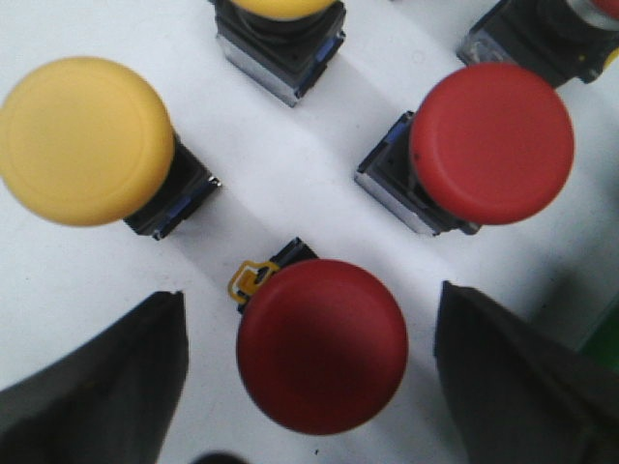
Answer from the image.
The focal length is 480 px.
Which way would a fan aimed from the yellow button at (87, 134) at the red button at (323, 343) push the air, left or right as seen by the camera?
right
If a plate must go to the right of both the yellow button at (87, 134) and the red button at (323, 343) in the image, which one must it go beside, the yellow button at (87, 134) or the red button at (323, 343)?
the red button
